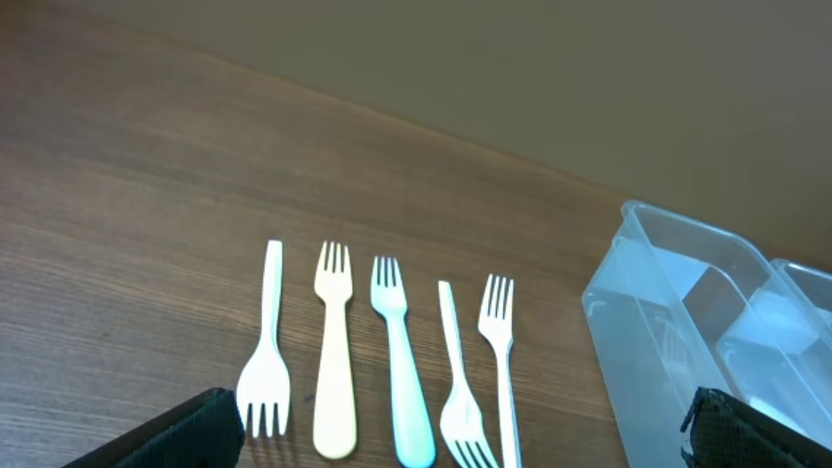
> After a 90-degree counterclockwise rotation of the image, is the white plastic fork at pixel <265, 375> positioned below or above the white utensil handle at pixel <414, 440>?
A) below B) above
A
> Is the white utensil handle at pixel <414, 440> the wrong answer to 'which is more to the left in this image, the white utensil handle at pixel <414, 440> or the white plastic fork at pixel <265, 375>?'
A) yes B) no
A
